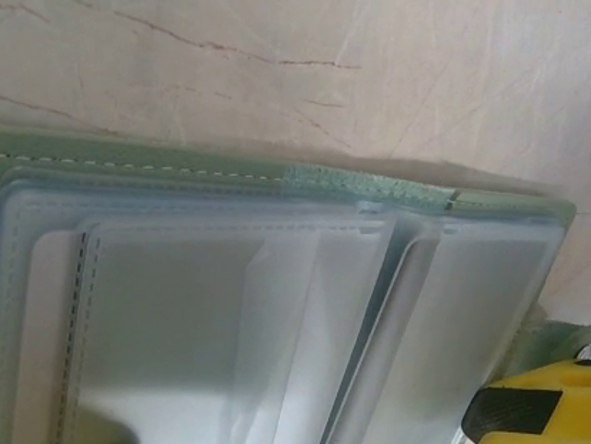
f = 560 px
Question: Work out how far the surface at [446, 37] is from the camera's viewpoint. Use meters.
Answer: Maybe 0.11 meters.

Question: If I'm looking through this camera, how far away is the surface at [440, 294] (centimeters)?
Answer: That's 14 centimeters.

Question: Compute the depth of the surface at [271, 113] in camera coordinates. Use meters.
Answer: Looks like 0.09 meters.

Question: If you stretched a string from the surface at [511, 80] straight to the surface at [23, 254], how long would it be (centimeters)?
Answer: Best guess: 11 centimeters.

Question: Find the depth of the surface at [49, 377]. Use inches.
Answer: Approximately 3 inches.

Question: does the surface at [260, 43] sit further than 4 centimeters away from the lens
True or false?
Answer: true

